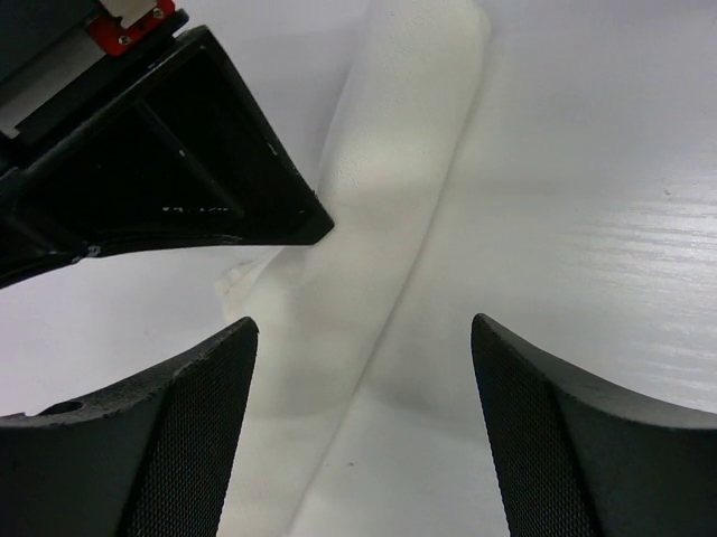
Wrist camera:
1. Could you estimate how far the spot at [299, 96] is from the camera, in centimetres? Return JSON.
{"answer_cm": 22.5}
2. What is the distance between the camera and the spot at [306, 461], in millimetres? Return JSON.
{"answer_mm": 205}
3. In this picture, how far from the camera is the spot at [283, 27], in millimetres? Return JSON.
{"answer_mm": 233}
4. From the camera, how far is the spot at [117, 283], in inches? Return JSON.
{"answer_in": 11.4}
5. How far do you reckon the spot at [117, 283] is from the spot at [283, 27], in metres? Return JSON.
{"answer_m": 0.192}
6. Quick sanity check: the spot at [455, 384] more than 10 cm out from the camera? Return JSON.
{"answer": true}
